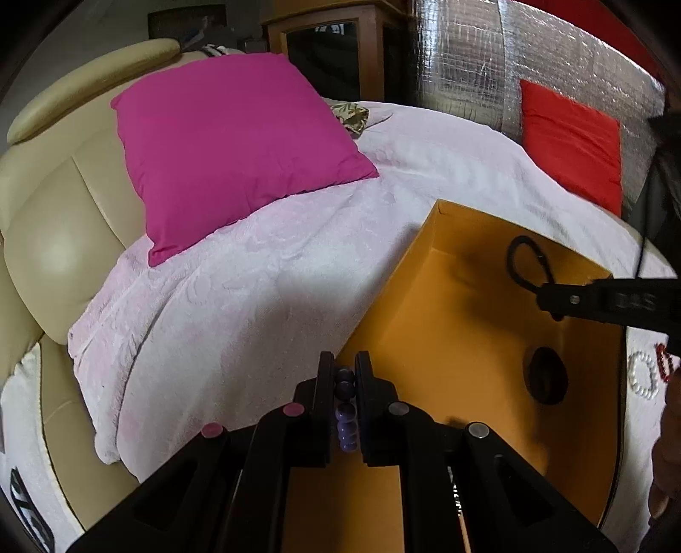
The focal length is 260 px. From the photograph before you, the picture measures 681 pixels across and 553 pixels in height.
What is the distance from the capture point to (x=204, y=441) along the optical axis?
60 millimetres

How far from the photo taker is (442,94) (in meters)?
0.690

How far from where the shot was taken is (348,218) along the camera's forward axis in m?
0.317

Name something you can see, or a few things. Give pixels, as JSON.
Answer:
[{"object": "purple bead bracelet", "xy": [344, 415]}]

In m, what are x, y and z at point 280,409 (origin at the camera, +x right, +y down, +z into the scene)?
(-0.020, 0.039, 0.079)

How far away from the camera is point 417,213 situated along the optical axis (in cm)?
31.3

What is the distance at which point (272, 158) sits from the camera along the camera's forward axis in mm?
323

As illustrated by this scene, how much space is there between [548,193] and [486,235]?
32.8 cm

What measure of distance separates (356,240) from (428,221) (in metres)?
0.096

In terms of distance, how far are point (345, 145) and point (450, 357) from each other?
1.203 feet

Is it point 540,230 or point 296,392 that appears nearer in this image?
point 296,392

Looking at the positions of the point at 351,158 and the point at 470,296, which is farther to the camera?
the point at 351,158

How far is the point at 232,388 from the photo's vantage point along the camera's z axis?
185 millimetres

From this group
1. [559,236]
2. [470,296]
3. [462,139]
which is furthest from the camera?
[462,139]

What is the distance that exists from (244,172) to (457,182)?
35.9 centimetres

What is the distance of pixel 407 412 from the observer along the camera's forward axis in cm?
7.5

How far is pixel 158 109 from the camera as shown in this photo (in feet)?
0.805

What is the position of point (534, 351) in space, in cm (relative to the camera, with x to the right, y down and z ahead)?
(16.2, 4.9, 17.0)
